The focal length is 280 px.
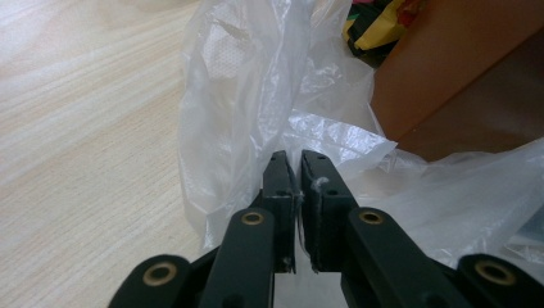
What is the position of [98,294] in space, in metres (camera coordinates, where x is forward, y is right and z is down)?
(0.104, -0.066, 0.053)

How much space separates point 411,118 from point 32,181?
167 mm

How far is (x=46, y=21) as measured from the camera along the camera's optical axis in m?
0.150

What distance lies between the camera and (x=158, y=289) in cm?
5.1

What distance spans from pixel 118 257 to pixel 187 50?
110 millimetres

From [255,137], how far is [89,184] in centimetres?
7.7

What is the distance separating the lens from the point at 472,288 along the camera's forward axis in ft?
0.175

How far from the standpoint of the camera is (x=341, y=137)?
0.133 meters

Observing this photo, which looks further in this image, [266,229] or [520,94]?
[520,94]

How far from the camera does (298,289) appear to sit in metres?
0.097

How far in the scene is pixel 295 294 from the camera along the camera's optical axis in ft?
0.320

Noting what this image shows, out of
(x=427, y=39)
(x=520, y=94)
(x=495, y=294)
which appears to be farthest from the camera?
(x=427, y=39)

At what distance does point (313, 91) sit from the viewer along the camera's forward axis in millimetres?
158

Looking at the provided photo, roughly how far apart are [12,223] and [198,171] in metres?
0.076

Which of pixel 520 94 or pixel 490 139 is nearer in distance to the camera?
pixel 520 94

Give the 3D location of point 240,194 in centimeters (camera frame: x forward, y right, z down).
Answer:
(10.0, -1.1, 1.4)

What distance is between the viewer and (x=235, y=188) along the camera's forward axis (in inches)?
4.14
